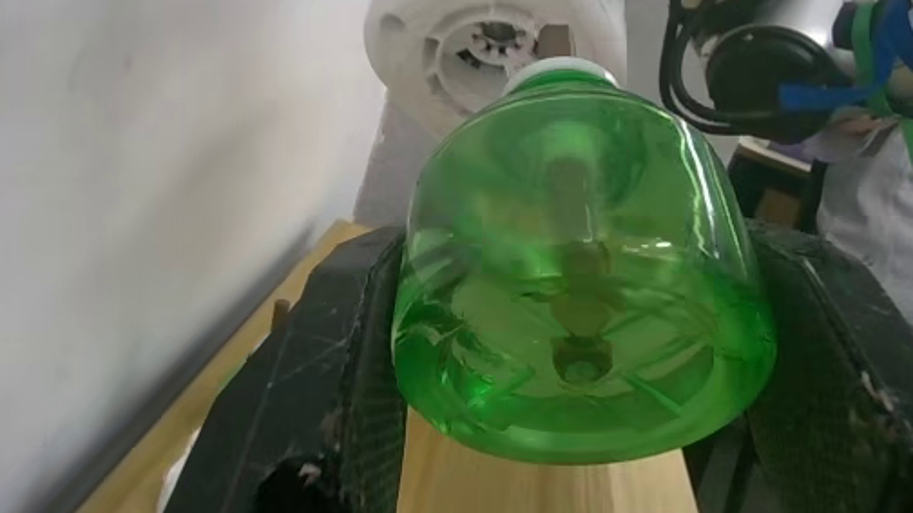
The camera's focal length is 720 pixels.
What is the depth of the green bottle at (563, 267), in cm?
8.0
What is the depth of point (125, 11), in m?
0.260
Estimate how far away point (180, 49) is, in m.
0.300
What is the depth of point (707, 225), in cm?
7.6
